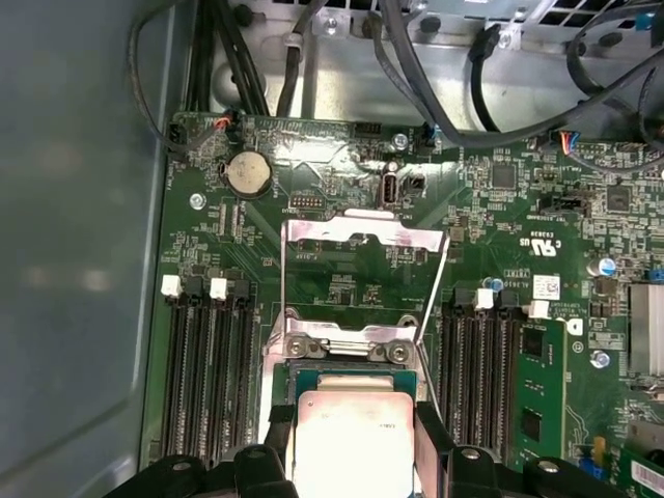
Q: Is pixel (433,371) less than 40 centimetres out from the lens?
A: Yes
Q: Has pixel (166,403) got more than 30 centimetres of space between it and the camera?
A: No
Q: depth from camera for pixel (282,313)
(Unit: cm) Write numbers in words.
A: Eighteen centimetres
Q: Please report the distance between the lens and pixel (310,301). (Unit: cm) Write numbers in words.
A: Nineteen centimetres
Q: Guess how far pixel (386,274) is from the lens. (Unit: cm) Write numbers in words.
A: Nineteen centimetres
